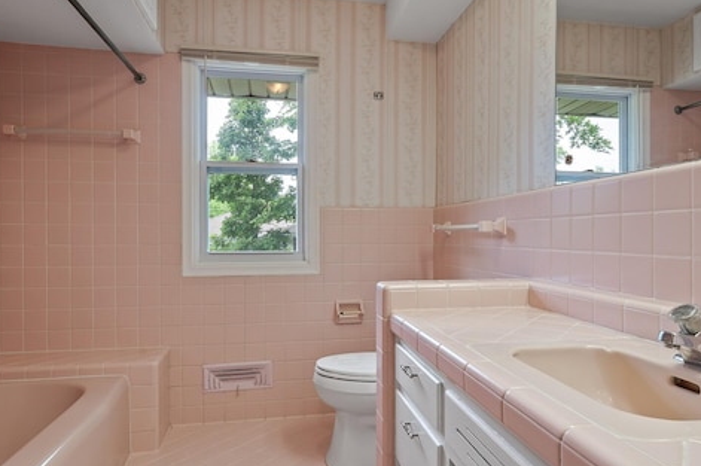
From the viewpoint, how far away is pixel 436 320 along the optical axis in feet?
3.82

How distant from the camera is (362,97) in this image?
2.48 meters

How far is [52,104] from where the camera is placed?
7.41ft

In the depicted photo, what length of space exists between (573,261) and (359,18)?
1899mm

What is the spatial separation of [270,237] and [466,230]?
1.14 metres

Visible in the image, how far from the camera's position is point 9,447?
6.07 feet

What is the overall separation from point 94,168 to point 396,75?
1766 millimetres

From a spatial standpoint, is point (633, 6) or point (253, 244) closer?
point (633, 6)

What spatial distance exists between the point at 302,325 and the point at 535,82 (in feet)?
5.58

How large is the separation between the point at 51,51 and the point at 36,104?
0.96 ft

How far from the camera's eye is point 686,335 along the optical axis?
733mm

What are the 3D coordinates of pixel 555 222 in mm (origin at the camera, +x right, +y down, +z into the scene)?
(706, -35, 1419)

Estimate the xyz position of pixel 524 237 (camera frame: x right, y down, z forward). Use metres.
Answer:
(0.68, 0.02, 1.61)

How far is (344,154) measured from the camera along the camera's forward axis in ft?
8.12

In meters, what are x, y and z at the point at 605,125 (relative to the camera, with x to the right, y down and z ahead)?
(0.78, -0.33, 1.26)

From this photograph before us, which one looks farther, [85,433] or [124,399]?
[124,399]

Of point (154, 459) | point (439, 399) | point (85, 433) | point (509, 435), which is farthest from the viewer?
point (154, 459)

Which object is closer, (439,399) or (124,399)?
(439,399)

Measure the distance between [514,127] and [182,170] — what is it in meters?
1.72

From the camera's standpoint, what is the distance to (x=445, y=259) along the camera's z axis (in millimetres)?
2386

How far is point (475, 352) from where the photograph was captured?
0.84 metres

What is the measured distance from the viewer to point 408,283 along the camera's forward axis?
4.49ft

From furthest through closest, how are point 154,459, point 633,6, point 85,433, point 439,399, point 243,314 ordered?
point 243,314
point 154,459
point 85,433
point 633,6
point 439,399
